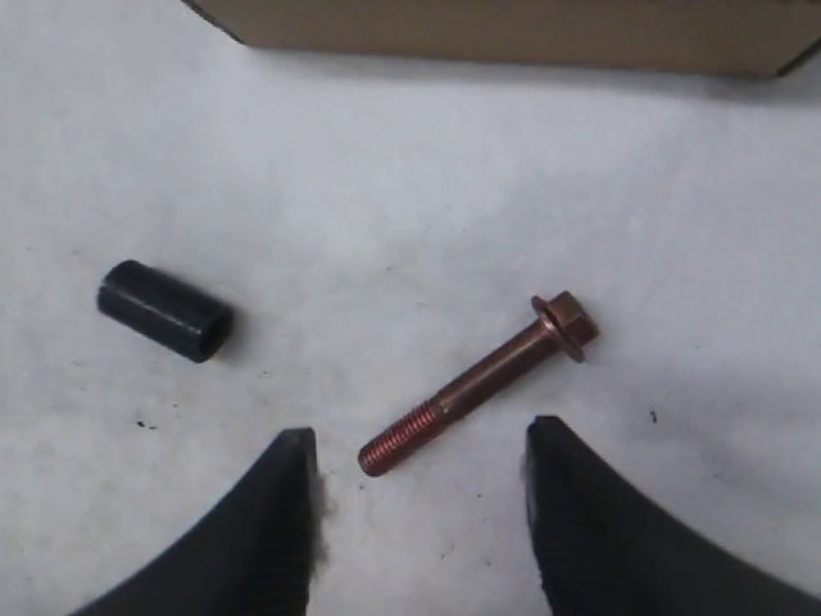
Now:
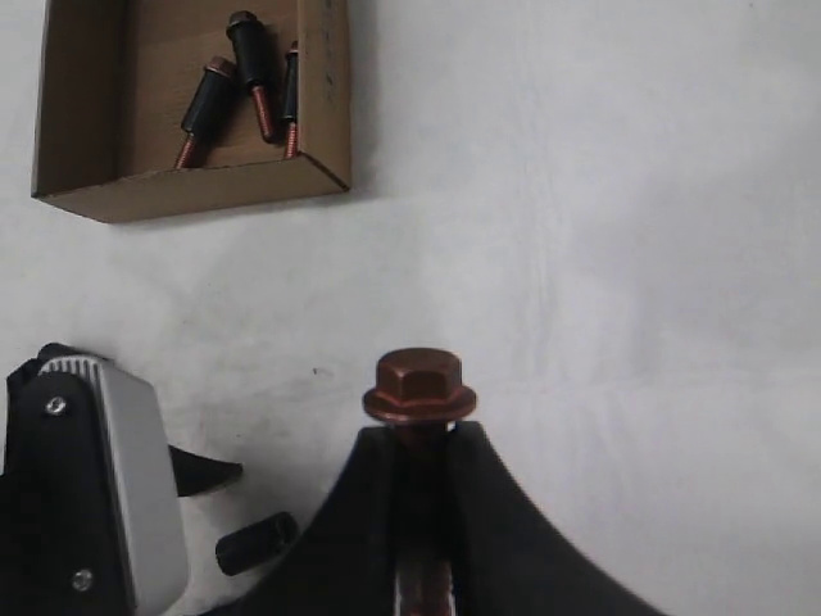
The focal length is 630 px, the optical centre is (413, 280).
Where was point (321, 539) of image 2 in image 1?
on the gripper
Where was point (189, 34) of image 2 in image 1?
out of view
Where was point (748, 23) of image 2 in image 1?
out of view
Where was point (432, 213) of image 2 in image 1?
out of view
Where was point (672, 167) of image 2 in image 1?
out of view
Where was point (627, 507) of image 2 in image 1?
out of view
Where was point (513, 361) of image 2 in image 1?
out of view
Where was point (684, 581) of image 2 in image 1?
out of view
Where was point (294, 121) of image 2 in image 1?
out of view
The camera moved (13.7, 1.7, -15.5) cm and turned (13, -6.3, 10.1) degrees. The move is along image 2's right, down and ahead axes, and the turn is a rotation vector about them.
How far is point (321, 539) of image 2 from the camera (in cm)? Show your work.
In image 1: it moves with the camera, so can't triangulate
Estimated depth ≈ 8.1 cm
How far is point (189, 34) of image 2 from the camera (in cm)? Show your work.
In image 1: out of view, so can't triangulate
Estimated depth ≈ 35.3 cm
